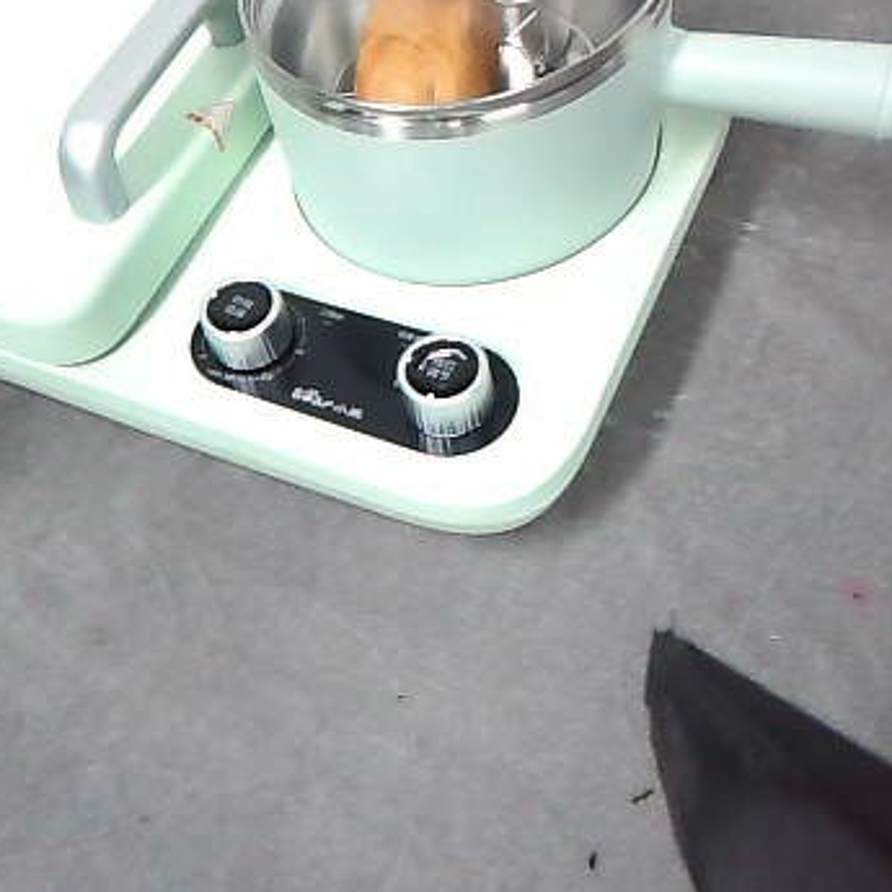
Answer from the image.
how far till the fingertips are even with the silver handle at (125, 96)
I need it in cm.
Roughly 36.5 cm ahead of the tips.

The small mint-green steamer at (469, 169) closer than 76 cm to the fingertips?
yes

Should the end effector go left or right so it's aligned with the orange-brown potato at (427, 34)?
Right, that's it.

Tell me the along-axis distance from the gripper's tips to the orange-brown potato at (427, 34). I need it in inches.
Roughly 13.1 in.

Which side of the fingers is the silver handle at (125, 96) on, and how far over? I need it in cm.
Looks like 6.7 cm to the left.

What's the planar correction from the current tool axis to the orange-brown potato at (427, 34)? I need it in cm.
Shift 4.7 cm to the right and 4.2 cm up.

